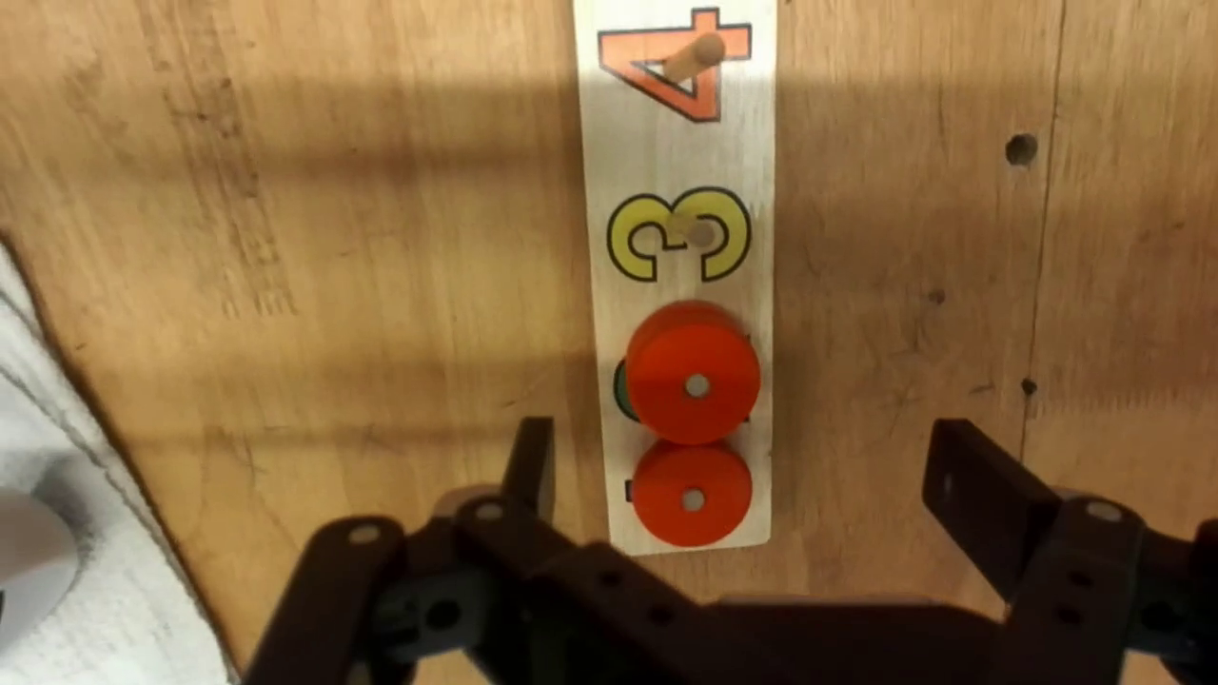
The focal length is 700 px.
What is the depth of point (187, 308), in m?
0.21
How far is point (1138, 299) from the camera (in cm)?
22.6
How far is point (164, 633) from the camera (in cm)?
23.2
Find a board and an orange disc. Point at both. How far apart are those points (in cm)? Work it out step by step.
Board: pixel (678, 131), depth ≈ 20.2 cm
Orange disc: pixel (691, 486), depth ≈ 21.1 cm
Difference in the image plane ≈ 10.5 cm
Depth difference = 21.1 − 20.2 = 0.9 cm
Straight-line distance = √(difference in the image plane² + depth difference²) = √(10.5² + 0.9²) = 10.5 cm
